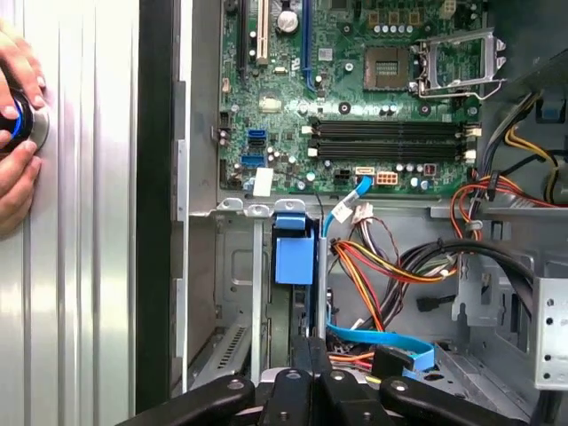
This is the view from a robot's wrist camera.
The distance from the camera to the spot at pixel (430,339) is 349 mm.
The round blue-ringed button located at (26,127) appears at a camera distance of 348 mm.
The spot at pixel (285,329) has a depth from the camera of 204 mm.
